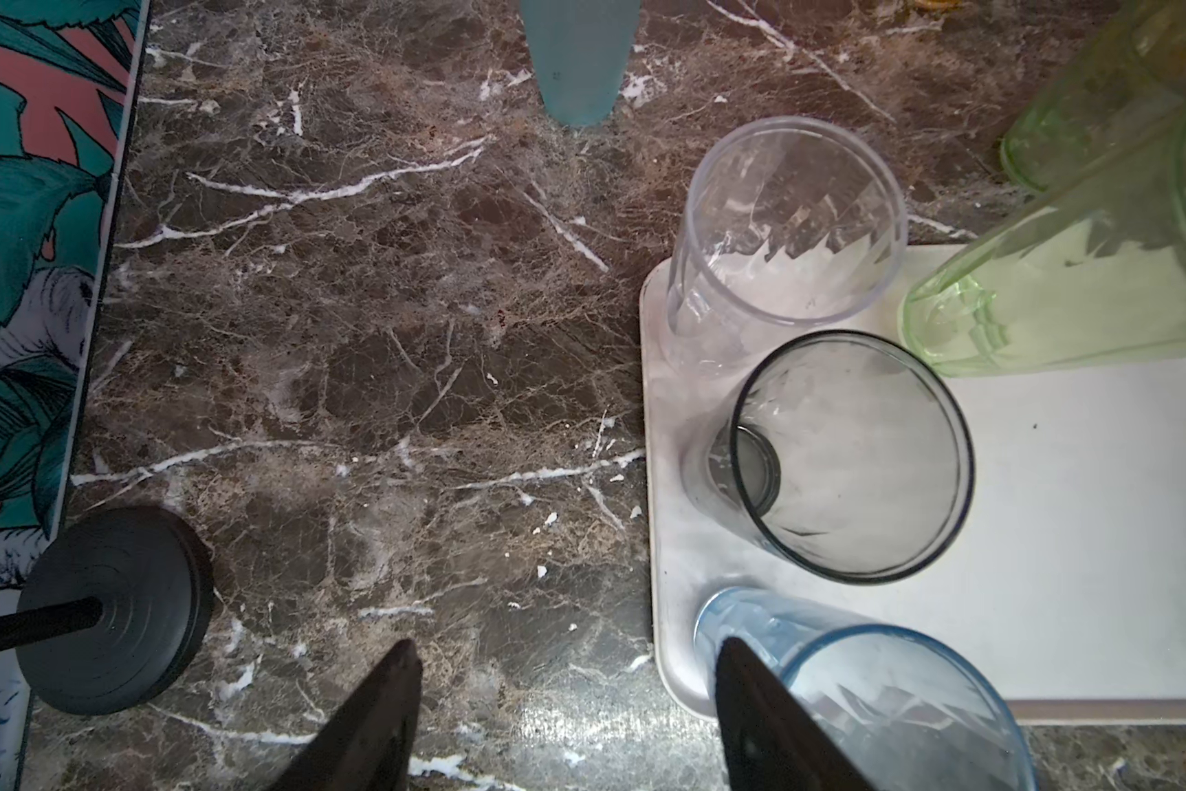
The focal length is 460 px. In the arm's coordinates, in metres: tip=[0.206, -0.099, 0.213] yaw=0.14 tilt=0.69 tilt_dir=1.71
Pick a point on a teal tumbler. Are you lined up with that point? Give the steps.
Teal tumbler: pixel (579, 32)
Going straight down, the gripper lands at: (565, 562)
Offset right in the picture ≈ 0.009 m
Offset up in the picture ≈ 0.290 m
Picture right, in the arm's axes = (cos(yaw), sin(yaw)) = (cos(0.14), sin(0.14)) = (0.990, 0.140)
Picture up, in the arm's axes = (-sin(yaw), cos(yaw)) = (-0.140, 0.990)
Move = offset right × picture right + offset up × picture up = 0.009 × (0.990, 0.140) + 0.290 × (-0.140, 0.990) = (-0.032, 0.288) m
New position = tip + move = (0.206, -0.099) + (-0.032, 0.288) = (0.174, 0.189) m
Distance to move = √((-0.032)² + 0.288²) = 0.290 m
Lined up (within 0.02 m)? 0.290 ≥ 0.02, so no
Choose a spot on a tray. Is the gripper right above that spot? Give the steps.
Tray: pixel (1079, 591)
Going straight down, the gripper lands at: (565, 562)
Offset right in the picture ≈ 0.307 m
Offset up in the picture ≈ -0.015 m
Picture right, in the arm's axes = (cos(yaw), sin(yaw)) = (cos(0.14), sin(0.14)) = (0.990, 0.140)
Picture up, in the arm's axes = (-sin(yaw), cos(yaw)) = (-0.140, 0.990)
Move = offset right × picture right + offset up × picture up = 0.307 × (0.990, 0.140) + (-0.015) × (-0.140, 0.990) = (0.306, 0.028) m
New position = tip + move = (0.206, -0.099) + (0.306, 0.028) = (0.512, -0.071) m
Distance to move = √(0.306² + 0.028²) = 0.307 m
Lined up (within 0.02 m)? 0.307 ≥ 0.02, so no
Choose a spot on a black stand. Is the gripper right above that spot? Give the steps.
Black stand: pixel (106, 626)
Going straight down, the gripper lands at: (565, 562)
Offset right in the picture ≈ -0.271 m
Offset up in the picture ≈ -0.033 m
Picture right, in the arm's axes = (cos(yaw), sin(yaw)) = (cos(0.14), sin(0.14)) = (0.990, 0.140)
Picture up, in the arm's axes = (-sin(yaw), cos(yaw)) = (-0.140, 0.990)
Move = offset right × picture right + offset up × picture up = -0.271 × (0.990, 0.140) + (-0.033) × (-0.140, 0.990) = (-0.264, -0.071) m
New position = tip + move = (0.206, -0.099) + (-0.264, -0.071) = (-0.058, -0.170) m
Distance to move = √((-0.264)² + (-0.071)²) = 0.273 m
Lined up (within 0.02 m)? 0.273 ≥ 0.02, so no
